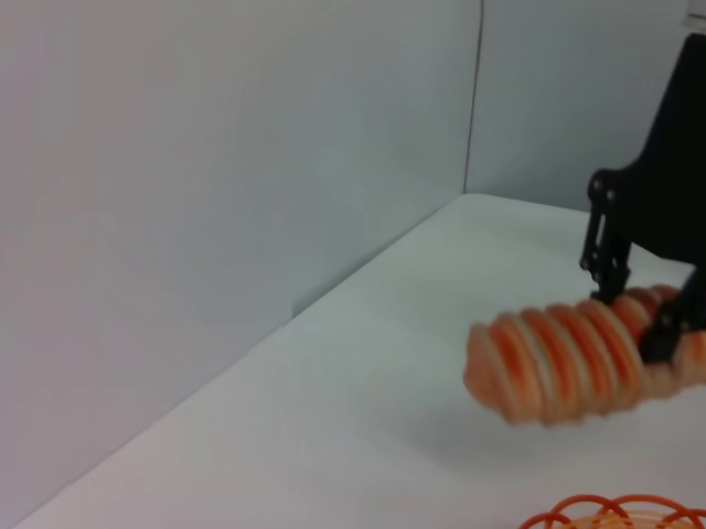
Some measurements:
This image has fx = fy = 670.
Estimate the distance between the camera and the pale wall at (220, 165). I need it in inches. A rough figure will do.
I'd say 17 in.
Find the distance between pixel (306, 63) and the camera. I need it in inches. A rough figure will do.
I'd say 19 in.
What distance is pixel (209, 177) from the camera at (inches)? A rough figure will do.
The camera is 17 in from pixel (209, 177).
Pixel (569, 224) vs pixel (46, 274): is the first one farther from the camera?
Yes.
